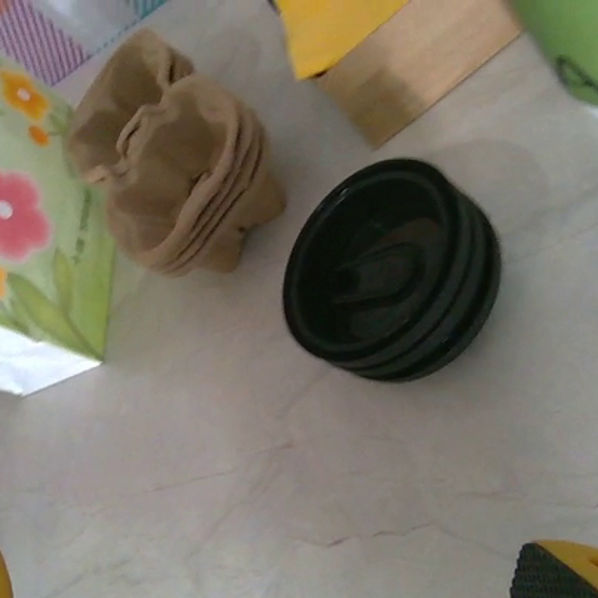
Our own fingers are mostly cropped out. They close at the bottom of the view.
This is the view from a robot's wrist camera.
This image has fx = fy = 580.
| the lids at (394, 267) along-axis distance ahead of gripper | 0.171 meters |
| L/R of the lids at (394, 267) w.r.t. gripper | right |
